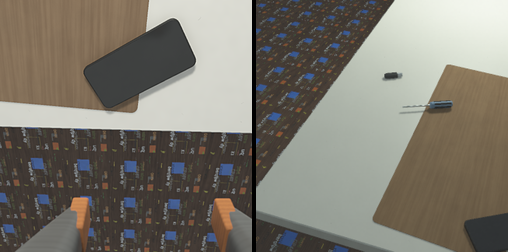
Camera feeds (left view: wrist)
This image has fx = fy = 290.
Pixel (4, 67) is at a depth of 41.7 centimetres.
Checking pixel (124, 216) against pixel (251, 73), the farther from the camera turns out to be pixel (124, 216).
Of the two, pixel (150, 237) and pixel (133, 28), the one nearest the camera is pixel (133, 28).
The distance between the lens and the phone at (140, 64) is 39.8 centimetres.
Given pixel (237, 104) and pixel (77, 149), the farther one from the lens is pixel (77, 149).
